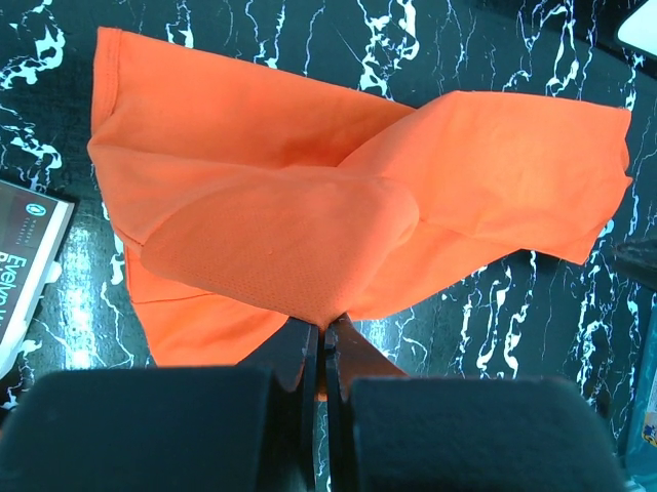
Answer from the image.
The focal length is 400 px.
From where the picture was taken, the spot at (400,354) is about sixteen inches away.
The spot at (27,53) has a depth from the camera of eleven inches.
Looking through the camera, the spot at (390,283) is about fifteen inches away.
The distance of the spot at (412,409) from the spot at (390,283) is about fourteen inches.
In the depth comparison of the spot at (620,357) and the spot at (8,376), the closer one is the spot at (8,376).
Of the two, the spot at (412,409) and the spot at (568,304), the one nearest the camera is the spot at (412,409).
